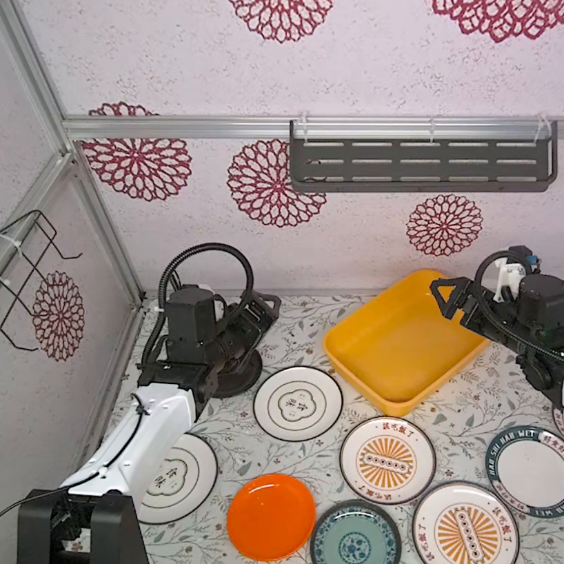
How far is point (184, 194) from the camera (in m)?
1.080
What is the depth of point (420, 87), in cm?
91.8
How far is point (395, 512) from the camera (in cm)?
89.9
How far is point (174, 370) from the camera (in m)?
0.635
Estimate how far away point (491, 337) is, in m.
0.773
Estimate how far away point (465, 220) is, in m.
1.147
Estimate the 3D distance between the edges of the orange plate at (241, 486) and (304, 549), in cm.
15.8
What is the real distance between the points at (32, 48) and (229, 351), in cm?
61.5
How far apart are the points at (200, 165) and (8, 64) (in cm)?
33.4
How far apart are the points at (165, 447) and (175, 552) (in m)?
0.390
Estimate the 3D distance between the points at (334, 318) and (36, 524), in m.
0.816
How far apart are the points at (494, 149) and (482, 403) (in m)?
0.493
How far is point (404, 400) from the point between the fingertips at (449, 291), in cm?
23.1
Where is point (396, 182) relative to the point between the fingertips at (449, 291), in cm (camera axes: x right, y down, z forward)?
-8.3, -21.5, 9.9
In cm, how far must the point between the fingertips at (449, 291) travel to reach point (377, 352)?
29.1
